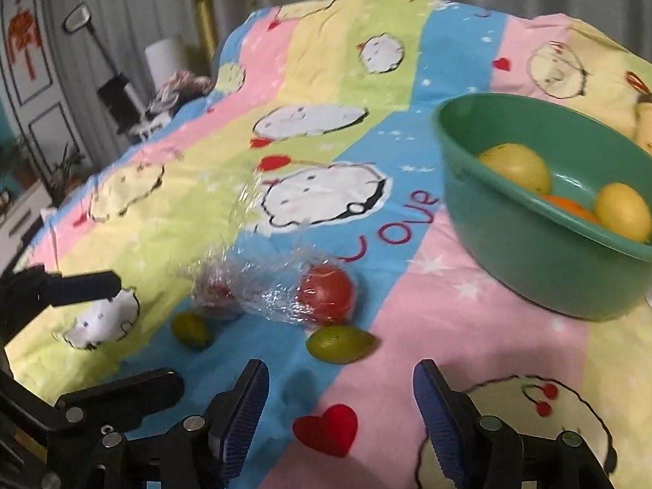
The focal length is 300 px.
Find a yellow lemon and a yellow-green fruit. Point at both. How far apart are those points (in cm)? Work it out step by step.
Yellow lemon: pixel (512, 161), depth ≈ 16.8 cm
Yellow-green fruit: pixel (332, 344), depth ≈ 13.7 cm
Offset in the image plane ≈ 16.7 cm
Depth offset = 16.8 - 13.7 = 3.1 cm
Total distance = sqrt(offset in the image plane^2 + depth offset^2) = sqrt(16.7^2 + 3.1^2) = 17.0 cm
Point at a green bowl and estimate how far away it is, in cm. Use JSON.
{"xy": [561, 261], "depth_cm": 10.7}
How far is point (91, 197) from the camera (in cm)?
32.3
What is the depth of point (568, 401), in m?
0.107
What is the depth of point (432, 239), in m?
0.193
